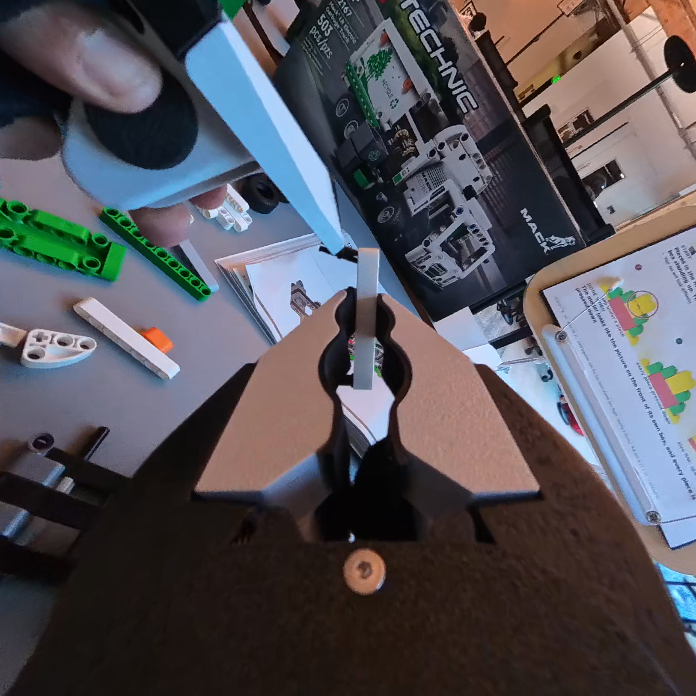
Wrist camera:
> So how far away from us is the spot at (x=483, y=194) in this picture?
I'd say 35.4 cm.
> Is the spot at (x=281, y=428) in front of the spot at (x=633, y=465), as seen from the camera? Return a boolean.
True
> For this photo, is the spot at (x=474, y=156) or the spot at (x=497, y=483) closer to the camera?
The spot at (x=497, y=483) sits closer.
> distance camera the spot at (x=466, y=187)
About 35.8 cm.
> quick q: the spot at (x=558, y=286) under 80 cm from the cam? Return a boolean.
True
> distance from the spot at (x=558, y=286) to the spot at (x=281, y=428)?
They're about 38.2 cm apart.
